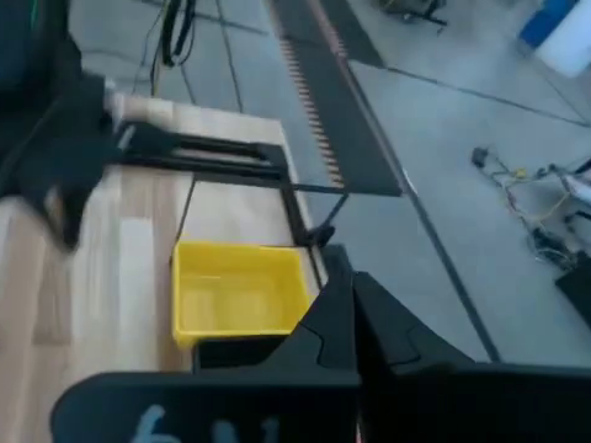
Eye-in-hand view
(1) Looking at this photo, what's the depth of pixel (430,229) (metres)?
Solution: 2.277 m
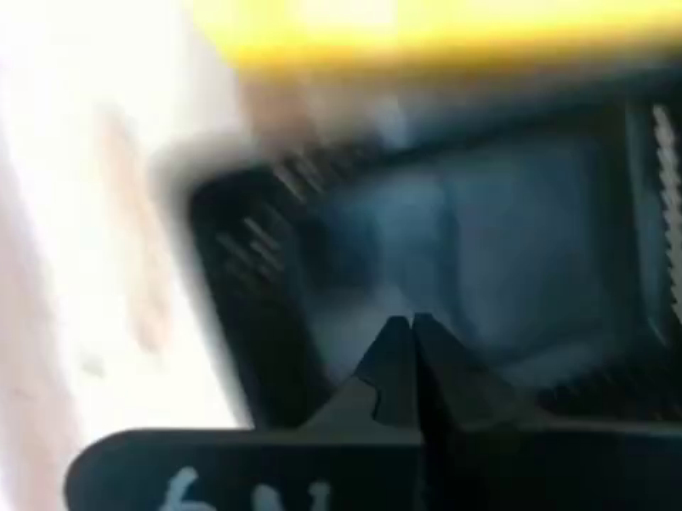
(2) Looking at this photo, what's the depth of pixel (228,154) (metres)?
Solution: 0.189 m
